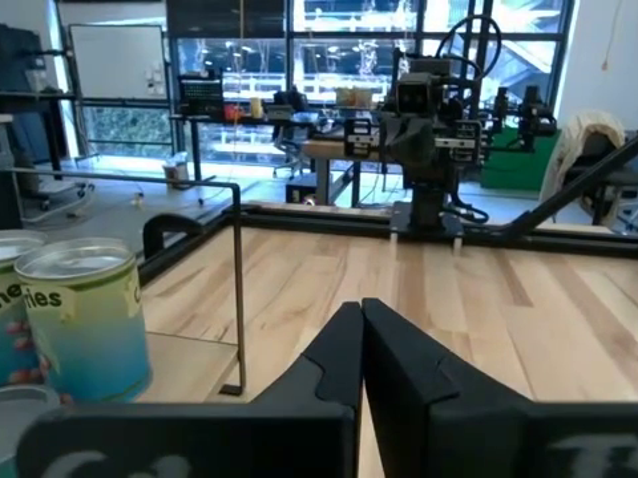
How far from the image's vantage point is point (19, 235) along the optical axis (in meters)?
0.30

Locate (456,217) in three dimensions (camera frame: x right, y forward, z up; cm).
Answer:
(24.7, 77.3, 4.0)

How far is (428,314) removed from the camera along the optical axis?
0.51 m

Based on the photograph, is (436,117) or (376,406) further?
(436,117)

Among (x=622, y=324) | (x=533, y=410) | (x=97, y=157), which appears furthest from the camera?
(x=97, y=157)

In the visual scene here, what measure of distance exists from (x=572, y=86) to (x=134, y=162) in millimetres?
4285

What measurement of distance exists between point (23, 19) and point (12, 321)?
5192 mm

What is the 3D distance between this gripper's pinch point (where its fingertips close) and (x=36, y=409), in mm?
225

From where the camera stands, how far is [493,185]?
3.75 meters

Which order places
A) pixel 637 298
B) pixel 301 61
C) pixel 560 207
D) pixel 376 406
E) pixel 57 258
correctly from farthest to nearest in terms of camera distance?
1. pixel 301 61
2. pixel 560 207
3. pixel 637 298
4. pixel 57 258
5. pixel 376 406

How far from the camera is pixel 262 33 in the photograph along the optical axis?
13.396 ft

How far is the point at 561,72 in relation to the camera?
3712 mm

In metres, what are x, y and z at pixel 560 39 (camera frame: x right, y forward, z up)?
(2.075, 3.682, 1.722)

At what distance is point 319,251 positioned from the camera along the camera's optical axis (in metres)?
0.69

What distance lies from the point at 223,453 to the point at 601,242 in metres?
0.83

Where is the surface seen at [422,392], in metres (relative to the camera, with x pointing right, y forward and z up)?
(0.015, 0.062, -0.022)

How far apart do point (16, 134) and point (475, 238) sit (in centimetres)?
422.0

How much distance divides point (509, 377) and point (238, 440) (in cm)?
41.6

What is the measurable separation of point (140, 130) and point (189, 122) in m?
0.89

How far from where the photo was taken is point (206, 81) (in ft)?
12.40

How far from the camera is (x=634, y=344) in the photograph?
0.45 metres

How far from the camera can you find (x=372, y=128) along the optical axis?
0.61 m

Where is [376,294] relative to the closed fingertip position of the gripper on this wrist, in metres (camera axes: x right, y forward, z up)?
(0.064, 0.443, -0.050)

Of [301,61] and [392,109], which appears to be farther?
[301,61]

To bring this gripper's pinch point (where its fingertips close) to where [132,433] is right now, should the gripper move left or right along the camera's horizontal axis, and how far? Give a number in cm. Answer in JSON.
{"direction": "left", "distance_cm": 2.6}

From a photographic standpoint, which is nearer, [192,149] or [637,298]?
[637,298]

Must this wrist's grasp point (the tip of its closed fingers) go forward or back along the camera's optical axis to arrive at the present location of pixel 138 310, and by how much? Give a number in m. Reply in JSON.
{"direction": "forward", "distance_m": 0.177}
